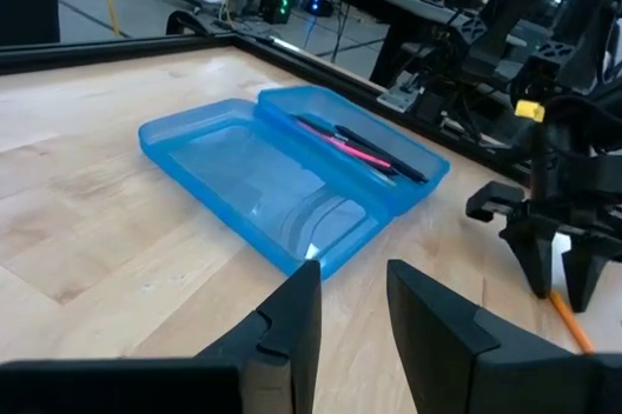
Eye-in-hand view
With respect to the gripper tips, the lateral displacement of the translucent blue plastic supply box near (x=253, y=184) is 6.7 centimeters left.
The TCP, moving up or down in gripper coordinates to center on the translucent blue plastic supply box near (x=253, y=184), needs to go 4.4 centimeters down.
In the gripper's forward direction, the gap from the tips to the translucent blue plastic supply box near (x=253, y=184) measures 24.0 centimeters.
